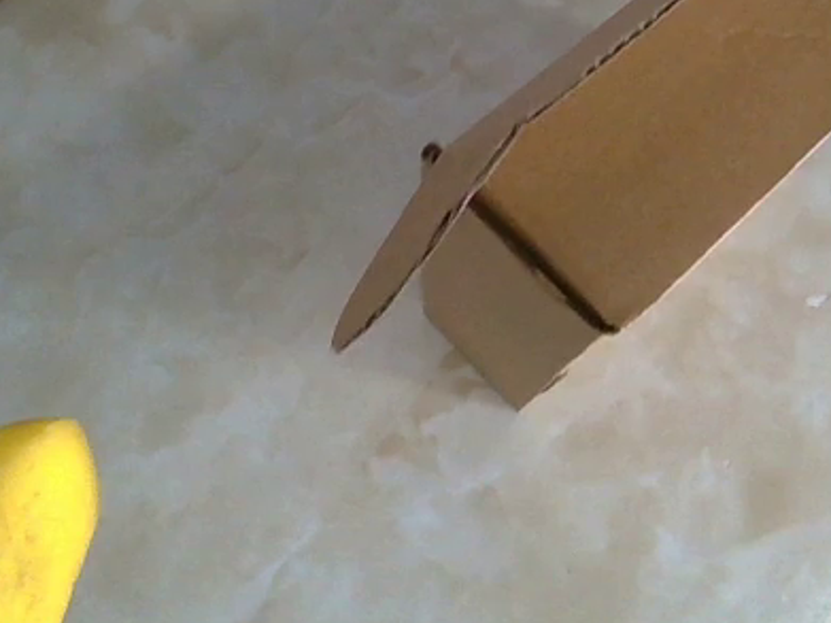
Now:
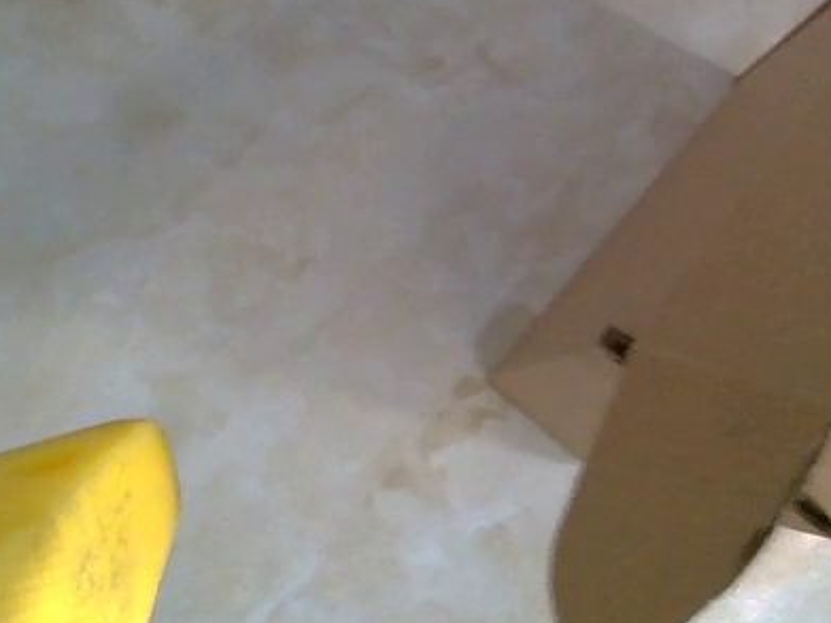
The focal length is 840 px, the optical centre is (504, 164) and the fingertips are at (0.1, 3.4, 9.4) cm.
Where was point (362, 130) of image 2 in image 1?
[351, 136]
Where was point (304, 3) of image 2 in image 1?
[296, 30]
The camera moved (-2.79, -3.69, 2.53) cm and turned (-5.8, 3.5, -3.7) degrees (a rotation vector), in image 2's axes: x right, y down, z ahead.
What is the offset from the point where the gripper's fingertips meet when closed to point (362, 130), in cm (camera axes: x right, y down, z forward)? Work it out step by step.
Same point in image 1: (351, 136)
Lens distortion: small
Without the rotation = (351, 136) rotated by (5.8, -3.5, 3.7) degrees = (301, 38)
Disparity in y = 38 - 130 = -92 px
Pixels from centre = 38 - 164 = -126 px
Depth = (focal length * move down - pixels from centre * move ahead) / disparity = (840 * (-3.69) - (-126) * 2.53) / (-92) = (-3099.6 - (-318.78)) / (-92) = -2780.82 / (-92) = 30.2 cm
Right of the camera = (x - centre x) * depth / focal length = (362 - 504) * 30.2 / 840 = -5.1 cm
Down from the camera = (y - centre y) * depth / focal length = (130 - 164) * 30.2 / 840 = -1.2 cm
Offset = (right, down, depth) - fingertips = (-5.1, -1.2, 30.2) - (0.1, 3.4, 9.4) = (-5.2, -4.6, 20.8) cm
Would the fingertips close on that exact spot? no
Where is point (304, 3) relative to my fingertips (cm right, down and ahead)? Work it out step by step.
Same point in image 1: (296, 30)
Lens distortion: small
Without the rotation = (296, 30) rotated by (5.8, -3.5, 3.7) degrees = (248, -78)
Disparity in y = -78 - 3 = -81 px
Pixels from centre = -78 - 164 = -242 px
Depth = (focal length * move down - pixels from centre * move ahead) / disparity = (840 * (-3.69) - (-242) * 2.53) / (-81) = (-3099.6 - (-612.26)) / (-81) = -2487.34 / (-81) = 30.7 cm
Right of the camera = (x - centre x) * depth / focal length = (304 - 504) * 30.7 / 840 = -7.3 cm
Down from the camera = (y - centre y) * depth / focal length = (3 - 164) * 30.7 / 840 = -5.9 cm
Offset = (right, down, depth) - fingertips = (-7.3, -5.9, 30.7) - (0.1, 3.4, 9.4) = (-7.4, -9.3, 21.3) cm
Would the fingertips close on that exact spot? no
